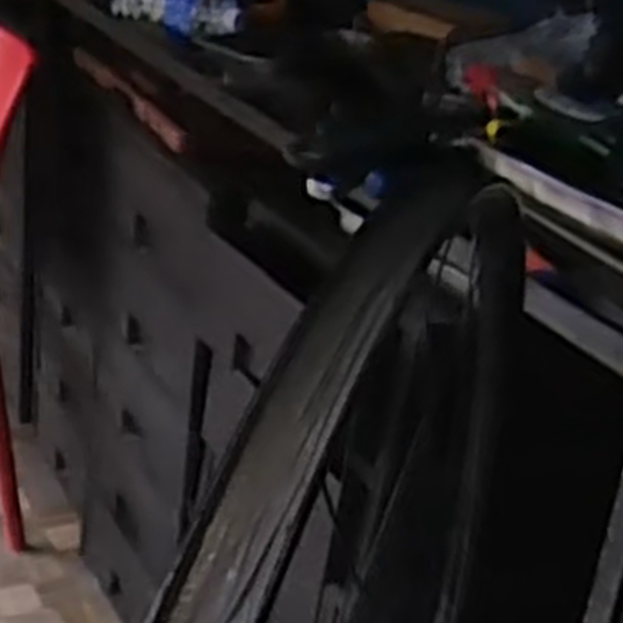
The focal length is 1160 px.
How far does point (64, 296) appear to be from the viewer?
1.946 metres

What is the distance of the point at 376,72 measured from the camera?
1.394 meters

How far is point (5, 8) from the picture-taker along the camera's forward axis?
6.816 ft

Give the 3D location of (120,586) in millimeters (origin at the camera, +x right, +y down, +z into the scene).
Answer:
(-297, 425, 1788)

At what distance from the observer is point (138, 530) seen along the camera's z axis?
5.242 ft

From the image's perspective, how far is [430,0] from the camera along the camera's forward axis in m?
1.532

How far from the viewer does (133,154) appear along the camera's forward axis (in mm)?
1506

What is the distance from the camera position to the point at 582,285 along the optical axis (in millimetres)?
864

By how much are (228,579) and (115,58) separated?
1.511 metres

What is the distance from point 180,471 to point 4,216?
886mm

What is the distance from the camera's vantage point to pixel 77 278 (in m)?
1.838

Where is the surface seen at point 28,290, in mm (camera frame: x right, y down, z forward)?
(-525, -40, 2126)

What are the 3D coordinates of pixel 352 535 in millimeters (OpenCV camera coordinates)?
(40, 223, 1158)

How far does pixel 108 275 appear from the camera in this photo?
5.385 ft
